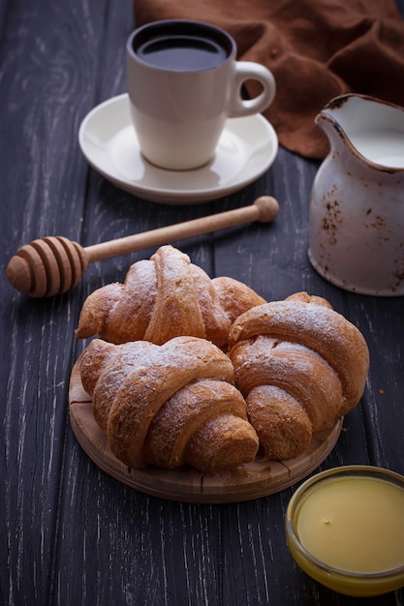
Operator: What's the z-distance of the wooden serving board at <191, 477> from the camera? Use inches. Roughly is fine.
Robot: 23 inches.
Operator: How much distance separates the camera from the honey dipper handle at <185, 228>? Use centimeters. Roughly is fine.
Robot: 74 centimeters.
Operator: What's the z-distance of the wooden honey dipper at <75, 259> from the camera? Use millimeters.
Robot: 699 millimeters.
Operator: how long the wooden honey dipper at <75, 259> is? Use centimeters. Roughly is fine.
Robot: 16 centimeters.
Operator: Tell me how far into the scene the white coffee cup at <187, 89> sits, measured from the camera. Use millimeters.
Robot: 744 millimeters.
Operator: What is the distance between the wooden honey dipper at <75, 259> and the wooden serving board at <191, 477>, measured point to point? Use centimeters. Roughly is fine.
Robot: 17 centimeters.
